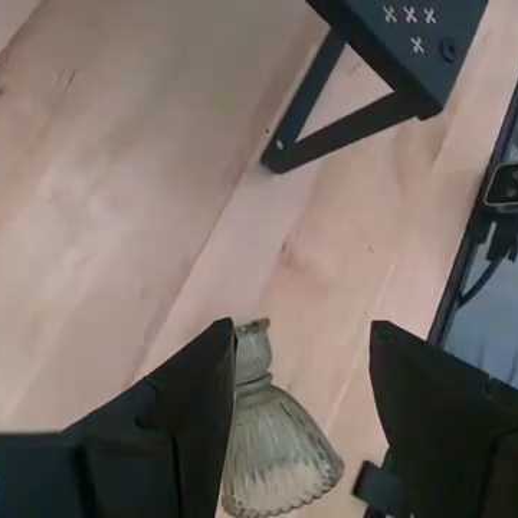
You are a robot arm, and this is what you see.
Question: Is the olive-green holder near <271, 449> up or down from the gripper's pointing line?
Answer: down

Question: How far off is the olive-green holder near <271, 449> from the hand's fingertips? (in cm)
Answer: 15.7cm

